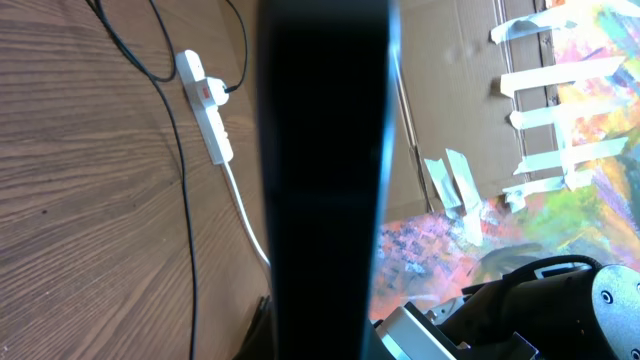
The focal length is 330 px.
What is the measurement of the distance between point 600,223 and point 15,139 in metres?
1.412

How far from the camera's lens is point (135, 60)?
0.443 m

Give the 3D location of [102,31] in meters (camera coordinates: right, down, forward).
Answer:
(-0.267, -0.182, 0.392)

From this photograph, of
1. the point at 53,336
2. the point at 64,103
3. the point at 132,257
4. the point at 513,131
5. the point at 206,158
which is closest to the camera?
the point at 53,336

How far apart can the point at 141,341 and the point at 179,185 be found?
0.437 metres

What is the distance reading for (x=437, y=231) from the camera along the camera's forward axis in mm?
1066

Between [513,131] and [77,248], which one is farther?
[513,131]

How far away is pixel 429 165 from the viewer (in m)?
1.010

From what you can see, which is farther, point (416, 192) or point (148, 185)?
point (416, 192)

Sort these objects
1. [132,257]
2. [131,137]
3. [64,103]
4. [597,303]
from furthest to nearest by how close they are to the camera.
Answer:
[131,137], [132,257], [64,103], [597,303]

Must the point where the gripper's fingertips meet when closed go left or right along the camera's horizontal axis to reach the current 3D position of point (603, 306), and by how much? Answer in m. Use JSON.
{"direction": "right", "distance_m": 0.146}

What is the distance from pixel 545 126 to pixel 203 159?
0.977 metres

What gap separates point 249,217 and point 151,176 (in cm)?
30.8

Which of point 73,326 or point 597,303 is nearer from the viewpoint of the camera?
point 597,303

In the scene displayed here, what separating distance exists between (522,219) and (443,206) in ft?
0.873

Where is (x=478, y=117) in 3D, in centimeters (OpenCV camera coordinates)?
(47.2, -19.0, 97.0)

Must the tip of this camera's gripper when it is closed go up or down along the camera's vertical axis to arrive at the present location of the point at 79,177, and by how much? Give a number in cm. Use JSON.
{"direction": "up", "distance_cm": 3.7}

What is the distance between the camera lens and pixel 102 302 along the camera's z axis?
29.3cm

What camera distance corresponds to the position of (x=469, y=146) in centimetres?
99.2

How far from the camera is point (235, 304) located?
54.5 cm

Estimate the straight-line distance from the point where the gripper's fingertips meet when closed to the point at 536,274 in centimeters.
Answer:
23.9

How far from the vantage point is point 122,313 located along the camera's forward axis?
1.024ft

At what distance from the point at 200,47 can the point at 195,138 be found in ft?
0.832

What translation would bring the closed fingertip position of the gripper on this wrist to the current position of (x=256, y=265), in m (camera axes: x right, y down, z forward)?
(-0.134, 0.144, 0.584)

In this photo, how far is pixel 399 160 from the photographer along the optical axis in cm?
101.0

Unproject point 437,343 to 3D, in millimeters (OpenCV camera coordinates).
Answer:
(52, 73, 145)

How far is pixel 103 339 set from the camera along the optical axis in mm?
60
